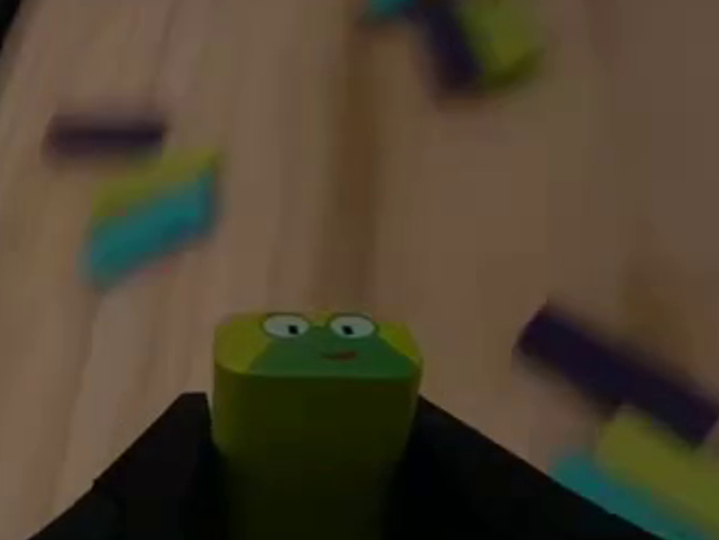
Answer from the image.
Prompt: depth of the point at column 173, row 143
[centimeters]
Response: Somewhere near 40.6 centimeters.

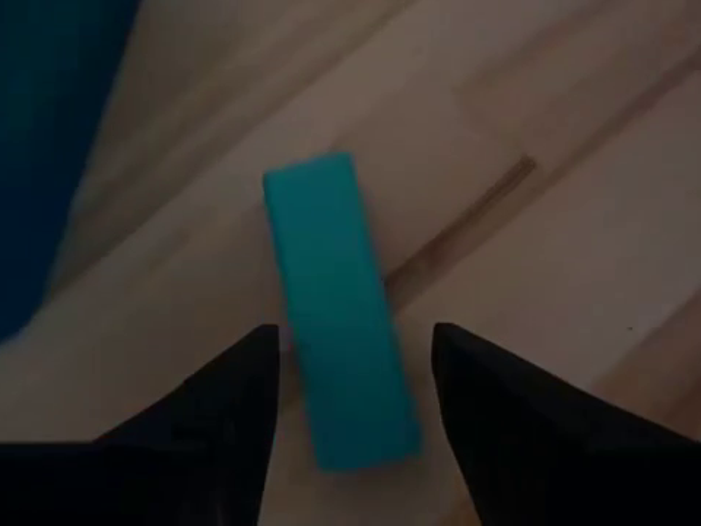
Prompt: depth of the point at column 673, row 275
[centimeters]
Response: Somewhere near 12.5 centimeters.

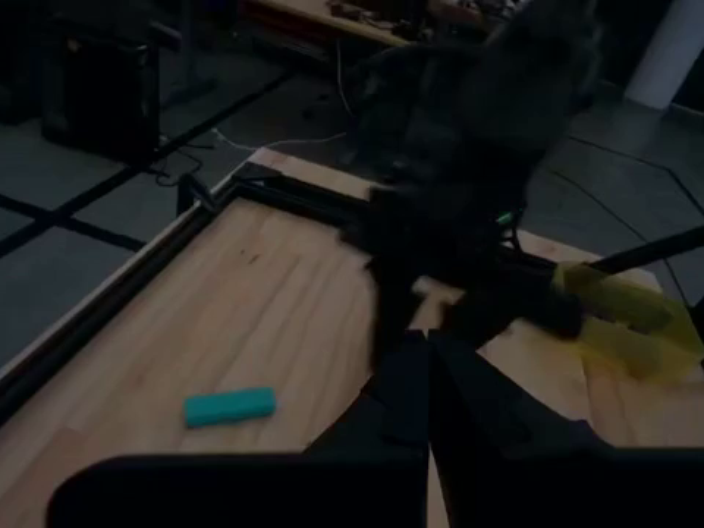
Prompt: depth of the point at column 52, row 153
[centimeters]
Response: Somewhere near 227.5 centimeters.

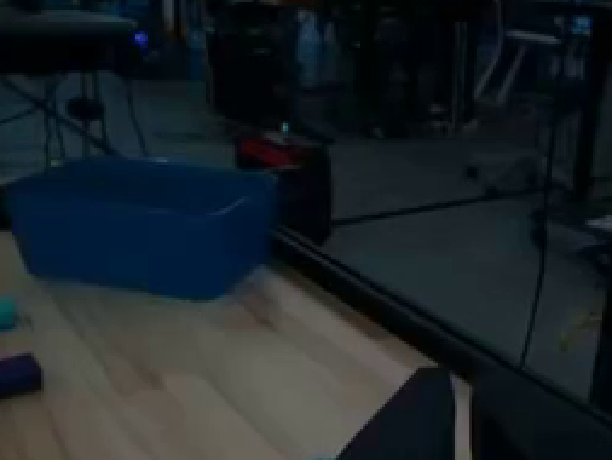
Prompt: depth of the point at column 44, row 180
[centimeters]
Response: Somewhere near 68.3 centimeters.

